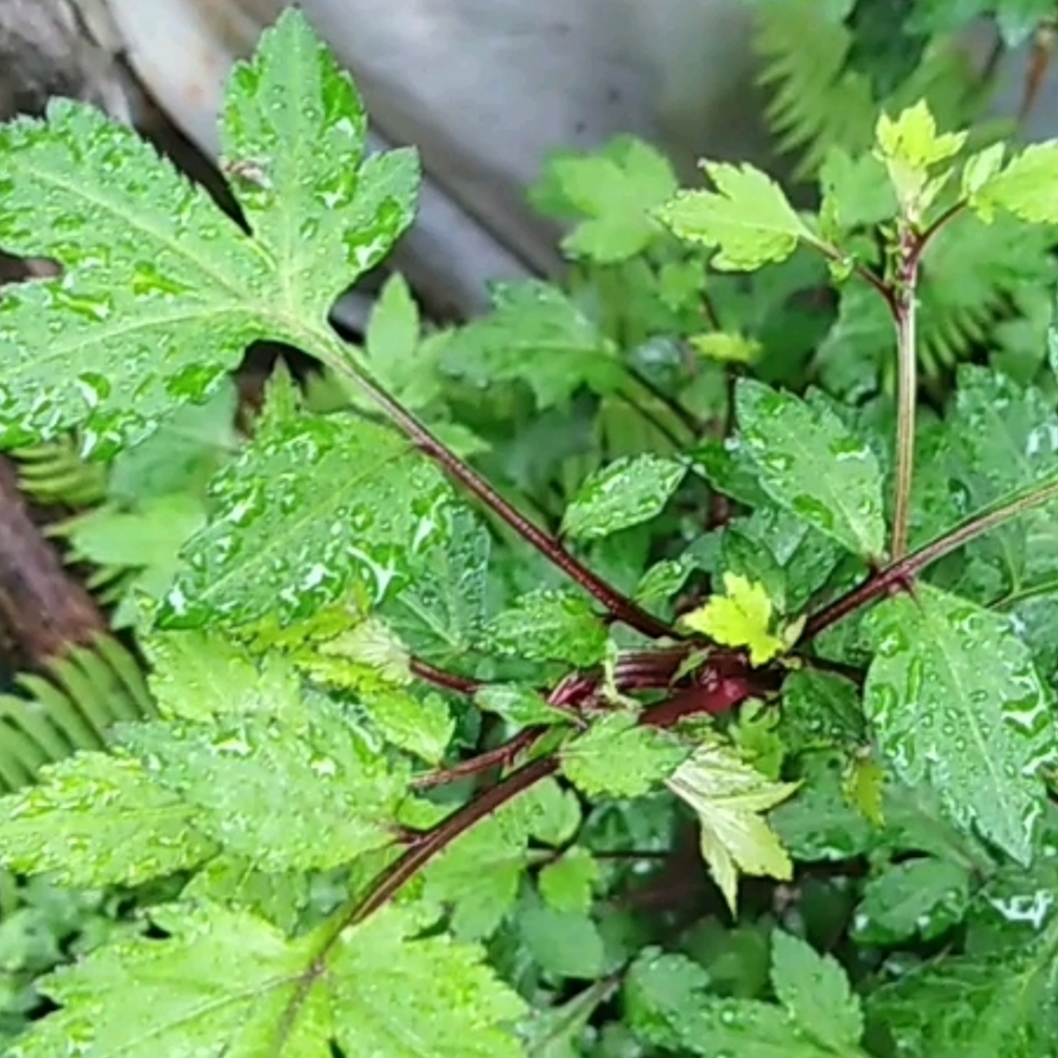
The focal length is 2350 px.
the red plant stem at x=510, y=512 range from camera (inches):
19.1
est. distance the red plant stem at x=510, y=512 to point x=194, y=660 (inches):
2.8
camera depth of point x=194, y=660 (inches):
18.8
point x=1021, y=934 camera depth (inches):
23.7
